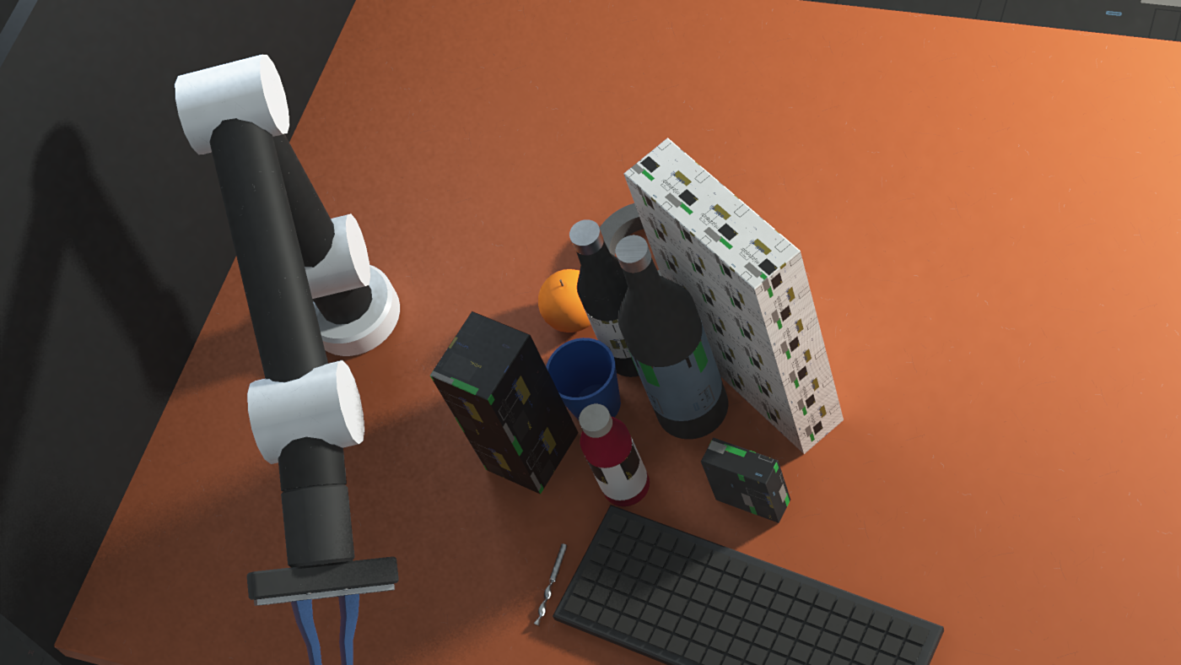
pixel (623,538) depth (m):
2.01
range to the keyboard near (726,605) (m):
1.95
pixel (273,546) ↔ the keyboard near (726,605) distance (m):
0.49
measured depth of the bottle near (669,347) (m):
1.91
sensor-to-pixel (222,105) distance (m):
1.91
depth at the box near (746,479) (m):
1.94
range the bottle near (669,347) to pixel (552,284) (m):
0.25
